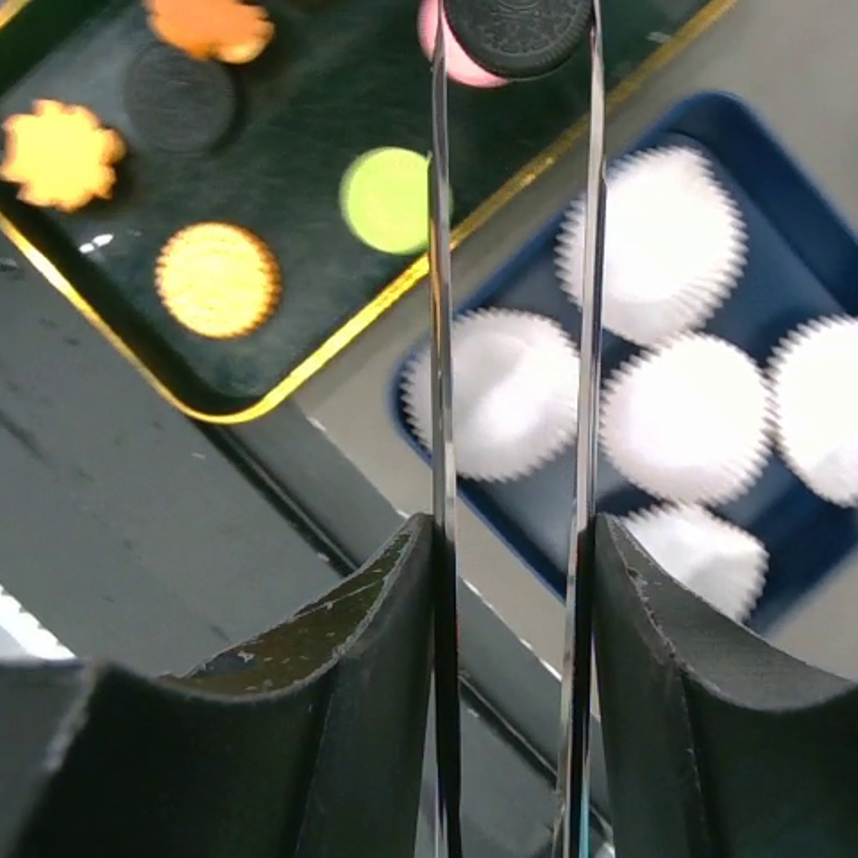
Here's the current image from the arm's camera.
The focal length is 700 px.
What's the actual width across the black round cookie @ (179, 97)? Round it. About 0.05 m
how far away is the black tray @ (338, 90) from the camera in this shot
Round it. About 0.30 m
Depth reading at the black round cookie @ (179, 97)? Round it. About 0.29 m
Kindly provide the distance between the black round cookie @ (179, 97) and the dark blue tray @ (810, 269). Round it. About 0.29 m
